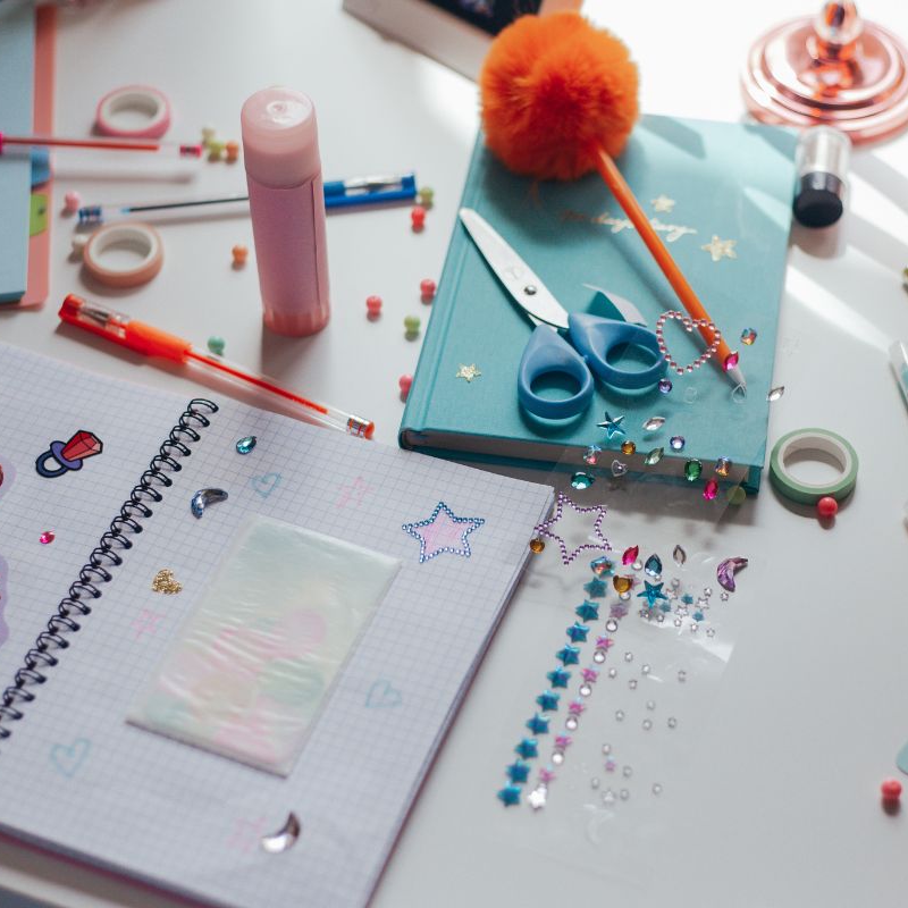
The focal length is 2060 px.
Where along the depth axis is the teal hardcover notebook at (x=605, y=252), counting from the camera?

0.861 m.

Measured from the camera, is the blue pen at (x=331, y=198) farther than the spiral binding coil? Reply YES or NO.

YES.

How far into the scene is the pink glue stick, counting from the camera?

0.794 m.

